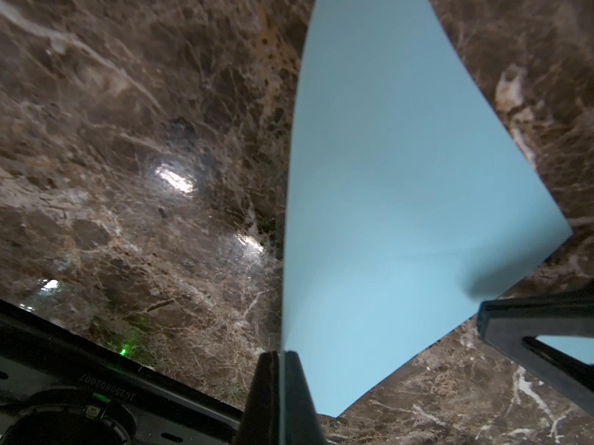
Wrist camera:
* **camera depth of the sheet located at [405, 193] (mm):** 124
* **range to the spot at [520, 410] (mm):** 224
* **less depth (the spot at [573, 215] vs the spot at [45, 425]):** spot at [45, 425]
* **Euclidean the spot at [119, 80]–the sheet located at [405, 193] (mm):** 129
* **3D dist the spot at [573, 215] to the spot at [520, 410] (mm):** 176
